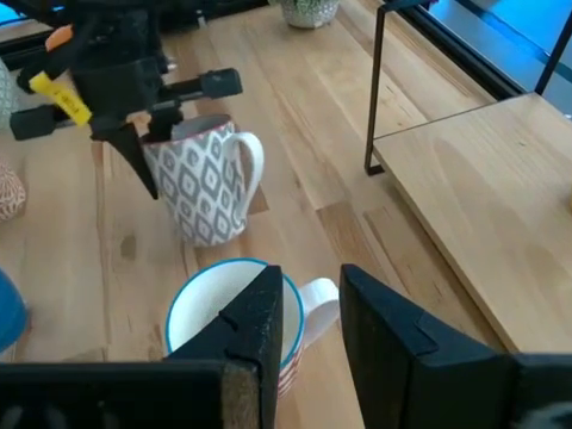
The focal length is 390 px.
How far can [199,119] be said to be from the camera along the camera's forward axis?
0.33 meters

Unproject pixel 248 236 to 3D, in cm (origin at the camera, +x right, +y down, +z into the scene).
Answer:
(-3.9, 2.3, 39.8)

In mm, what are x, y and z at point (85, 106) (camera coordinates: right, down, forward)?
(-148, -80, 279)

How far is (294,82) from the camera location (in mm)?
550

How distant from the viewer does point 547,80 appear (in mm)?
410

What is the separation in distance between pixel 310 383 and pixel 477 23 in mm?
2461

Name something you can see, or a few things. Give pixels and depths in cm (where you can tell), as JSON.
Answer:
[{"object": "handle", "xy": [249, 155]}, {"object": "grey-and-white patterned coffee mug", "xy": [204, 179], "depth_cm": 32.3}]

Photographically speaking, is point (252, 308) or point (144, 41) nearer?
point (252, 308)

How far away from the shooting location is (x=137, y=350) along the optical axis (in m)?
0.33

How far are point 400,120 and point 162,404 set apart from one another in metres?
0.49

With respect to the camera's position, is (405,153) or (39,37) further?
(39,37)

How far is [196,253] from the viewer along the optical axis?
390 mm

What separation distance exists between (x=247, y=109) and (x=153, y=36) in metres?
0.24

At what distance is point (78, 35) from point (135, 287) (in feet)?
0.74

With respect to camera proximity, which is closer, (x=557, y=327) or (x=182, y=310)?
(x=182, y=310)

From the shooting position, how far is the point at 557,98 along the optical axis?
1738 millimetres

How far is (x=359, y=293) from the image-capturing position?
8.5 cm

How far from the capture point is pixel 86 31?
0.27m
